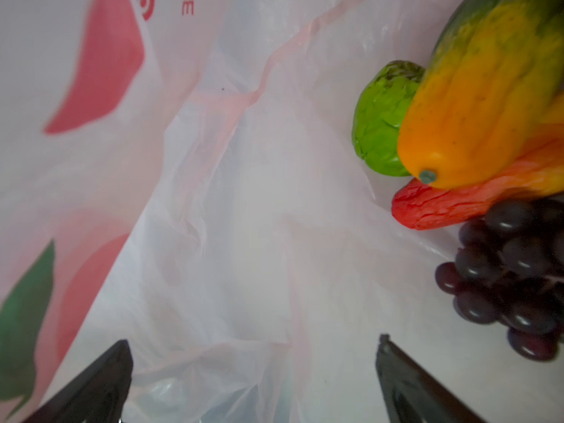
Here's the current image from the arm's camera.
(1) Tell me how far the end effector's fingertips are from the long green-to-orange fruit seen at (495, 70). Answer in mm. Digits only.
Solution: 140
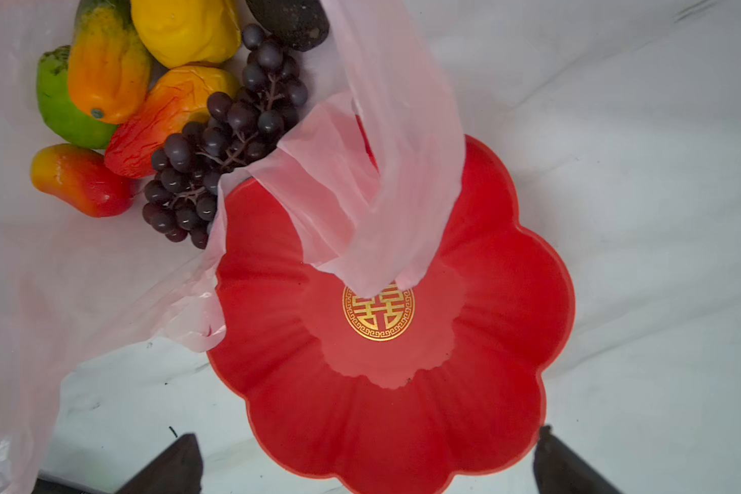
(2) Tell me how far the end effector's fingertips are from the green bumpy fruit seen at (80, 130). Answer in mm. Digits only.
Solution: 311
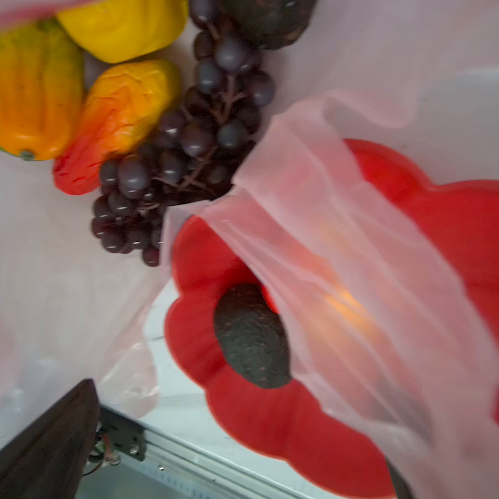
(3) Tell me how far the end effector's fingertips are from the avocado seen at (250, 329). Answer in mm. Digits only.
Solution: 102
